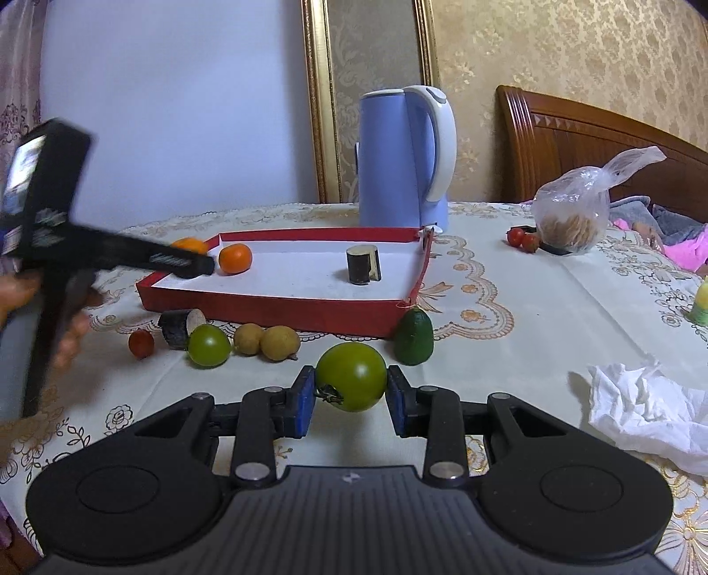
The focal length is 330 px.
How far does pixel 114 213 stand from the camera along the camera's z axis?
1.06 m

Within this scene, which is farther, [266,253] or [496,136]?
[496,136]

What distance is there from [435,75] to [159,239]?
2.994 feet

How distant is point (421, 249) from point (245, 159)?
866mm

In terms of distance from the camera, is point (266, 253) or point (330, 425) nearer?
point (330, 425)

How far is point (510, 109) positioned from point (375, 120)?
747 millimetres

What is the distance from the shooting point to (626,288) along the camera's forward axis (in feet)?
0.96

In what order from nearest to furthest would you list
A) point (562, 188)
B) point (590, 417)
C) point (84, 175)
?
point (590, 417) < point (562, 188) < point (84, 175)

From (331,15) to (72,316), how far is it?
1081 millimetres

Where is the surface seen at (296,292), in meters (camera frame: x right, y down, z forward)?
(-0.058, -0.004, 0.352)

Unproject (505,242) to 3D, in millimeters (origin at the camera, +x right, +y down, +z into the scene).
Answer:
(230, -80, 450)

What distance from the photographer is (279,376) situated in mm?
234

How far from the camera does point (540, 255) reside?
0.40 metres

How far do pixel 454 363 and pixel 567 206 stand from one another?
0.957 feet

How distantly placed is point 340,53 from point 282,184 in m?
0.49

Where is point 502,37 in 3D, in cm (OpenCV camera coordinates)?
(53.7, -91.8, 81.2)

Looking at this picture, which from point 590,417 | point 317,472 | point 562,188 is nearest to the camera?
point 317,472

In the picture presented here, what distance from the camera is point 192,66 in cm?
85.9

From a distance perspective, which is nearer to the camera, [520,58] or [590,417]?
[590,417]

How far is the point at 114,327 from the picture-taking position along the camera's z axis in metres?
0.31

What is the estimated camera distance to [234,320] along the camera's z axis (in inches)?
11.76

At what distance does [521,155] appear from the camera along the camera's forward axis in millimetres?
901

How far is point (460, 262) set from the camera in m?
0.39
